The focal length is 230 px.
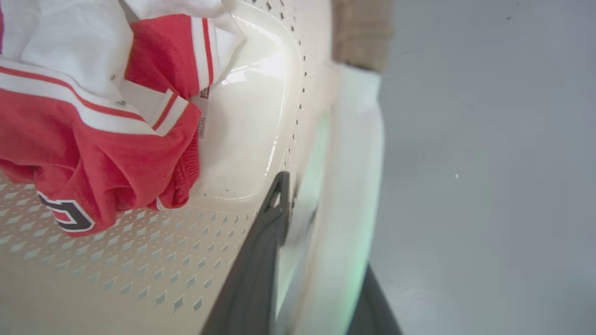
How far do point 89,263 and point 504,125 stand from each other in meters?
0.355

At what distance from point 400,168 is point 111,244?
25.9 centimetres

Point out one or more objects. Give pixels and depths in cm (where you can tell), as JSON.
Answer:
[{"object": "garment", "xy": [93, 154], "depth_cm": 14.5}, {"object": "basket", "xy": [116, 278]}]

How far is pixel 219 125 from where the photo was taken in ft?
0.707

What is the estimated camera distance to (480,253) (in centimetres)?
24.1

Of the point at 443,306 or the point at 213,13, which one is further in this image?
the point at 443,306

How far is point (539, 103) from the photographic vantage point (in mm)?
187

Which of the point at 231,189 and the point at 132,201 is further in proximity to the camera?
the point at 231,189

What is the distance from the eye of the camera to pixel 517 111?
19.1cm

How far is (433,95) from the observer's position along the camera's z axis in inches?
7.63

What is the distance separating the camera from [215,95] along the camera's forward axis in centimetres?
20.9

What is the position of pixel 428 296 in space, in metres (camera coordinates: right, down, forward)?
(0.154, 0.153, 0.264)

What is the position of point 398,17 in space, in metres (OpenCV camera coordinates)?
(0.080, -0.116, 0.178)

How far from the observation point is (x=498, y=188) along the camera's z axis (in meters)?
0.215

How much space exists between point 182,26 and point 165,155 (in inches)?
3.83

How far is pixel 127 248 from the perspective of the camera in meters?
0.183

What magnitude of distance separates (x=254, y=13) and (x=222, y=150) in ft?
0.396
